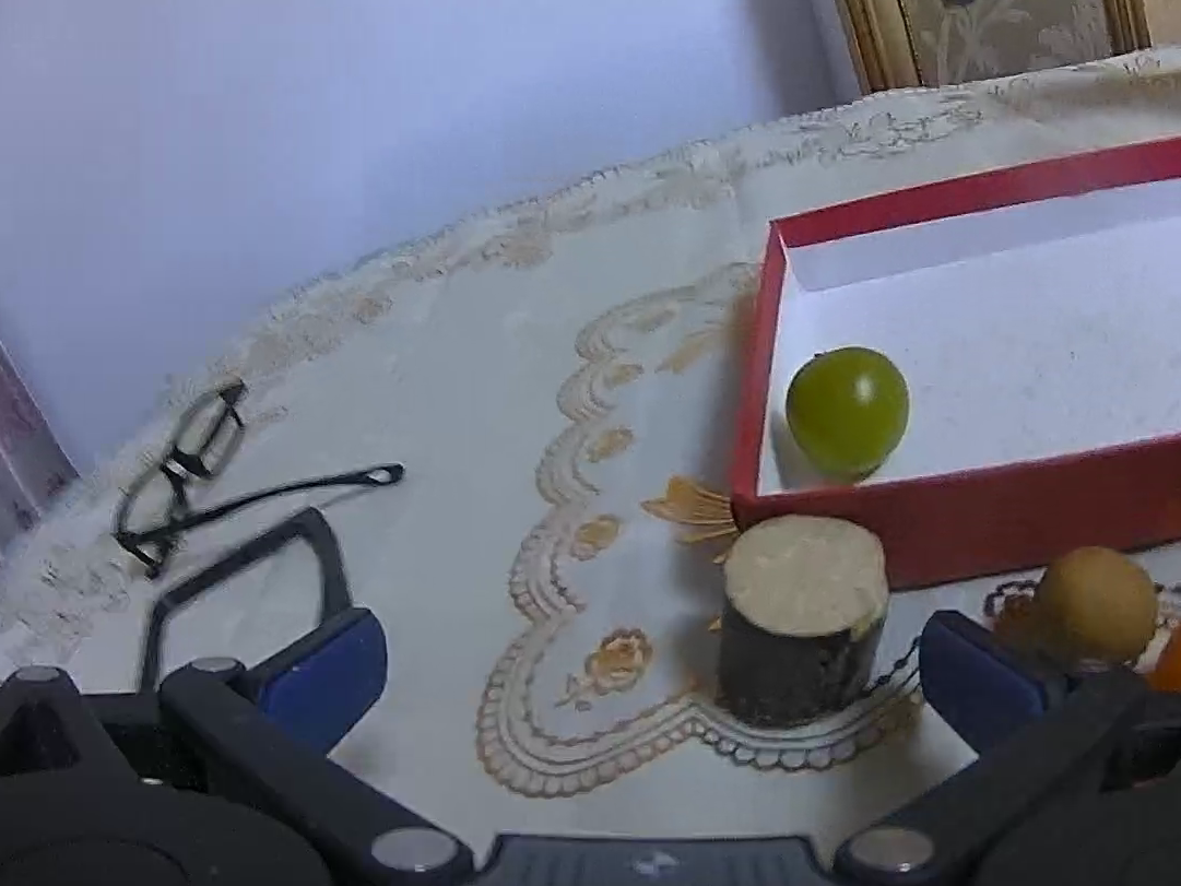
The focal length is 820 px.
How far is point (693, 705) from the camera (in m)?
0.18
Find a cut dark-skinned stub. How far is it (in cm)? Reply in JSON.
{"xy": [804, 618], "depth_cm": 15.2}
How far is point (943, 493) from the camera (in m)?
0.17
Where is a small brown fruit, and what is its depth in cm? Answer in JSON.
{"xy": [1099, 602], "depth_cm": 13.8}
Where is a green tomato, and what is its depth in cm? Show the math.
Pixel: (848, 411)
Opposite edges: (803, 455), (894, 364)
Apparent span = sqrt((894 - 803)**2 + (455 - 364)**2) = 129 px
Actual span ~ 3.6 cm
Distance = focal length * actual span / apparent span = 820 * 3.6 / 129 = 22.9 cm
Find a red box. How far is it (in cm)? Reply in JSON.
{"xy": [1094, 482], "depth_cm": 15.6}
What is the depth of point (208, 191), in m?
0.89
